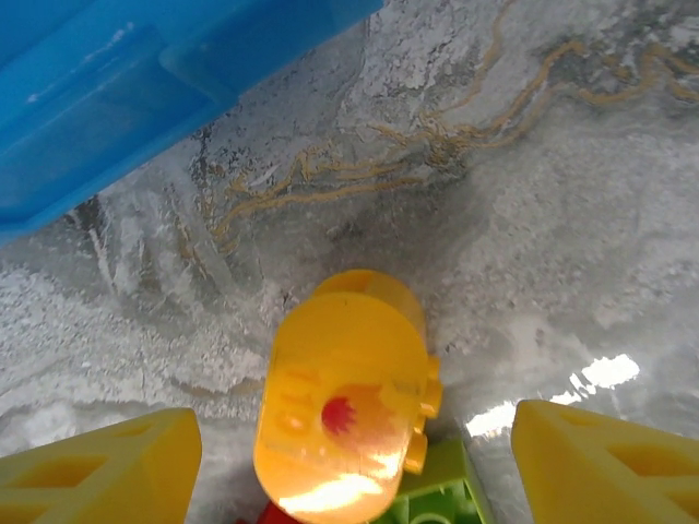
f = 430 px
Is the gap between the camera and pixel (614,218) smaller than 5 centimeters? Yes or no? No
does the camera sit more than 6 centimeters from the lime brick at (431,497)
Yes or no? Yes
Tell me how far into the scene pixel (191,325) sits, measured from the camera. 14.1 centimeters
